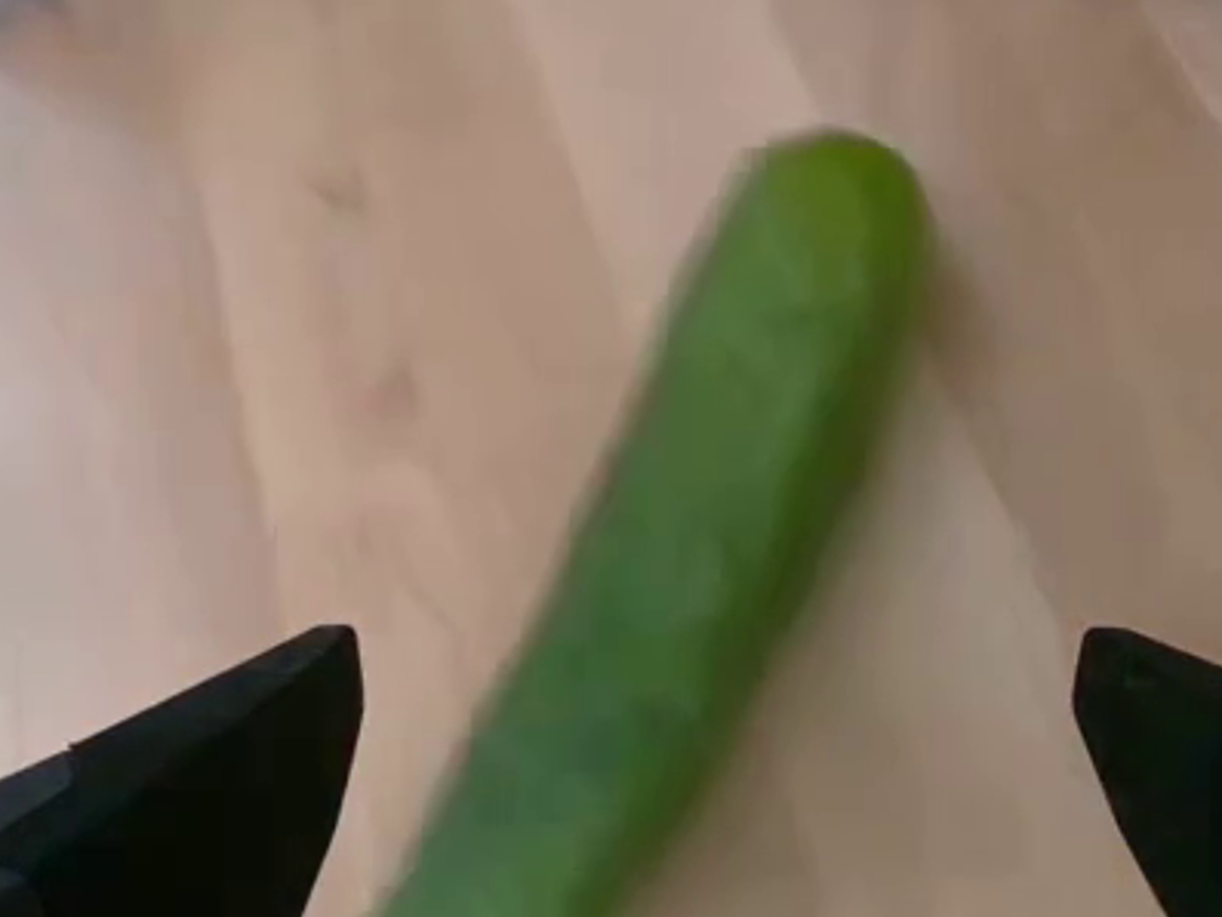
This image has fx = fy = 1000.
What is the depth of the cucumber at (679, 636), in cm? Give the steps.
Real span ≈ 3.2 cm
Edge pixels: (557, 577), (762, 676)
Span in pixels = √((762 − 557)² + (676 − 577)²) = 228 px
Distance from the camera = focal length × real span ÷ span in pixels = 1000 × 3.2 ÷ 228 = 14.0 cm
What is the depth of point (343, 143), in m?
0.225
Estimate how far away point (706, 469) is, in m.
0.133
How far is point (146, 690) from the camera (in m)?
0.231
